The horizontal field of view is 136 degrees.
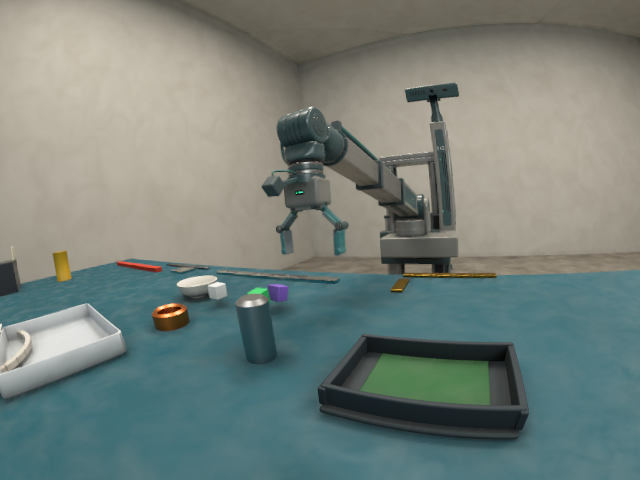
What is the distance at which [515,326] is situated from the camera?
0.950 feet

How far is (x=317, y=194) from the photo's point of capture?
436 mm

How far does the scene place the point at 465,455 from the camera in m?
0.128

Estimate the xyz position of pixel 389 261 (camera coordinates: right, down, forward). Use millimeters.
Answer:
(358, 111, 1358)

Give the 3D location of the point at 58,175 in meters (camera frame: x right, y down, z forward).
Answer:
(-2.362, -0.583, 1.577)

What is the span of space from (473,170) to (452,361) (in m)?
4.496

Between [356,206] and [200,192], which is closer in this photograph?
[200,192]

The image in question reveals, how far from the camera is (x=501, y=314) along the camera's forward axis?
33.4 centimetres

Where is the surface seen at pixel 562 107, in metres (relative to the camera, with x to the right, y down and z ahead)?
(4.038, -2.206, 2.816)

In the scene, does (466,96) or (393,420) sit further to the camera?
(466,96)

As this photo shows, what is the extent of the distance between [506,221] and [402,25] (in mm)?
3852

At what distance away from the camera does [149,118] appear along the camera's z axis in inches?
94.76

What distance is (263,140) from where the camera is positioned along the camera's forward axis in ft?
13.723

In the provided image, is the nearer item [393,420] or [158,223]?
[393,420]

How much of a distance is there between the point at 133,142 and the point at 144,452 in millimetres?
3068

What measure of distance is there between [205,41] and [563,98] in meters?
5.764

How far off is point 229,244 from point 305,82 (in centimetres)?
380.9

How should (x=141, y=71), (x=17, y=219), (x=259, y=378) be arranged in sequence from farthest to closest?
1. (x=141, y=71)
2. (x=17, y=219)
3. (x=259, y=378)

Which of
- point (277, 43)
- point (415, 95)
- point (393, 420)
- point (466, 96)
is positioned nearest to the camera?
point (393, 420)

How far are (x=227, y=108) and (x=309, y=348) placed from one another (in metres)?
3.968

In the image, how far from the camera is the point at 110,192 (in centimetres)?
208.9

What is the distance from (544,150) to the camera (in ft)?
10.361

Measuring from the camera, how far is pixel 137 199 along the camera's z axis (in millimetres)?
2371
